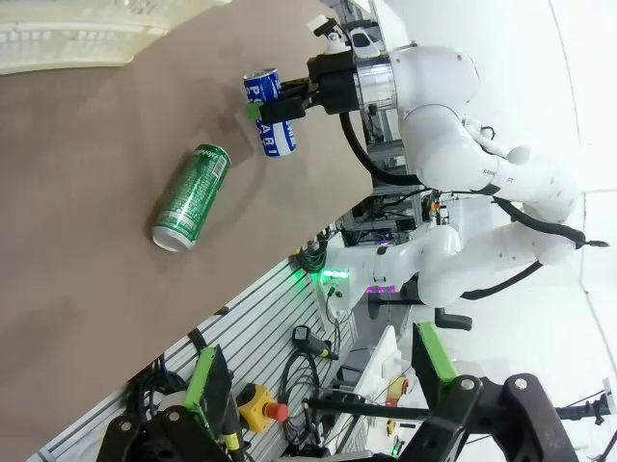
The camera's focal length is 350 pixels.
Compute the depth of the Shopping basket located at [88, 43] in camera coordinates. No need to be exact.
0.24 m.
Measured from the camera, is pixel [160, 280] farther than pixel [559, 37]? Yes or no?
No.
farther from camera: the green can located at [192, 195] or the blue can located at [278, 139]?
The blue can.
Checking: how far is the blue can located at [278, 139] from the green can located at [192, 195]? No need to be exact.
0.20 m.
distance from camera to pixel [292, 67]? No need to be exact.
0.68 m.
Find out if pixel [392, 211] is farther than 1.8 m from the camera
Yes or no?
Yes.
